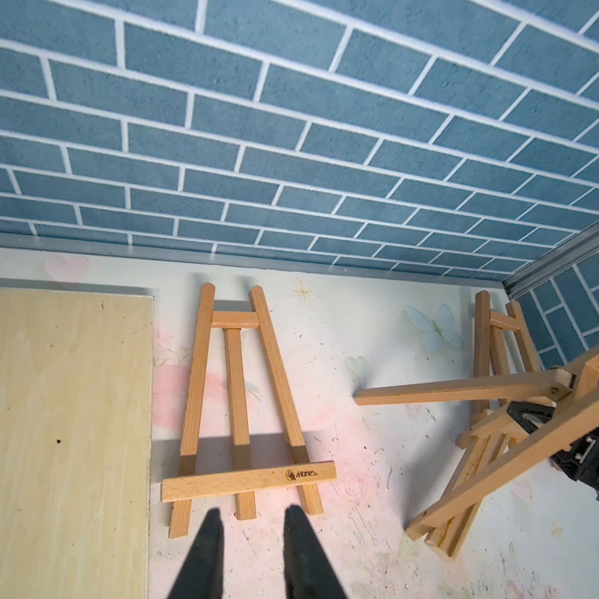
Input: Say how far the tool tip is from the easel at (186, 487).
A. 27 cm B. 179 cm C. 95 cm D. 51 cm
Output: A. 27 cm
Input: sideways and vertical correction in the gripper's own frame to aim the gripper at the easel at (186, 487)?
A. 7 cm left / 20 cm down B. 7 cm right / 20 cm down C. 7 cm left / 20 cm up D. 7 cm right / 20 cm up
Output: A. 7 cm left / 20 cm down
